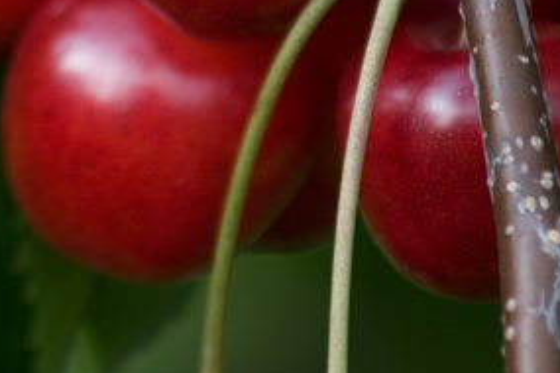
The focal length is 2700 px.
Question: I need the actual distance from the red cherry near column 142, row 132 to the cluster of cherry near column 199, row 28, not the on-screen one.
Answer: About 1.2 cm

Question: Looking at this photo, what's the depth of the cluster of cherry near column 199, row 28?
Answer: About 19.1 cm

Question: How broad is the red cherry near column 142, row 132?
Answer: About 2.2 cm

